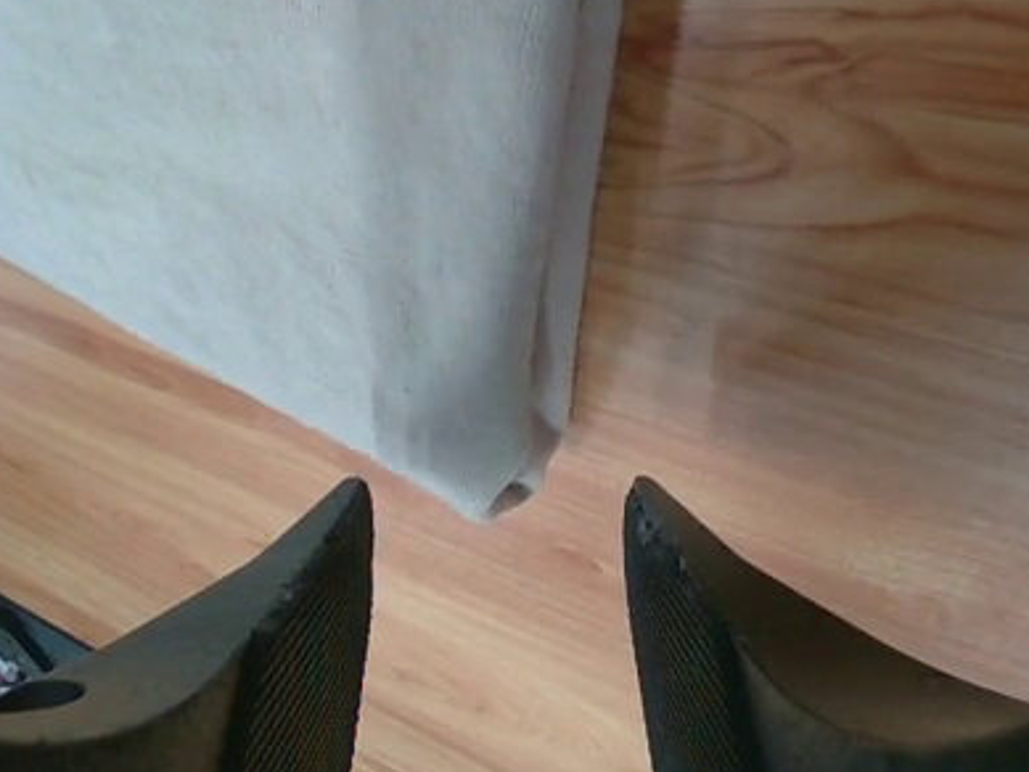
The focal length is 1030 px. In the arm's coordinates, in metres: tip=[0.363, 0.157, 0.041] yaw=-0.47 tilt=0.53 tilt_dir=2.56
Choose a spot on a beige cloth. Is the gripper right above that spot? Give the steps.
Beige cloth: pixel (228, 22)
Where the gripper would land: (532, 454)
Error right in the image ≈ -0.043 m
Error up in the image ≈ 0.059 m
Image right, in the arm's axes = (cos(yaw), sin(yaw)) = (cos(-0.47), sin(-0.47)) = (0.892, -0.453)
Image up, in the arm's axes = (-sin(yaw), cos(yaw)) = (0.453, 0.892)
Move = error right * image right + error up * image up = -0.043 * (0.892, -0.453) + 0.059 * (0.453, 0.892) = (-0.012, 0.072) m
Target = tip + move = (0.363, 0.157) + (-0.012, 0.072) = (0.351, 0.229) m
Length of the move = sqrt((-0.012)^2 + 0.072^2) = 0.073 m
Lined up (within 0.02 m)? 0.073 >= 0.02, so no
